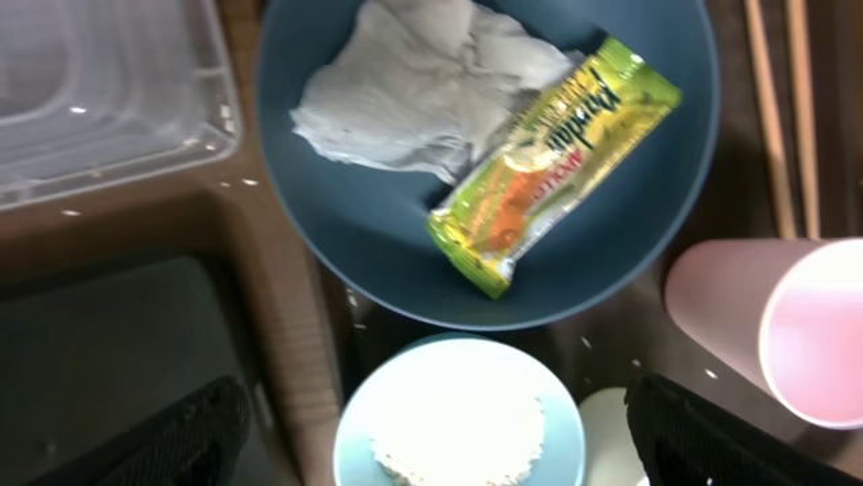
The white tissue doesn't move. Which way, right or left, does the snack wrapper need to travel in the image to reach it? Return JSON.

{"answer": "left"}

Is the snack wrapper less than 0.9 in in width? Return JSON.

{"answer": false}

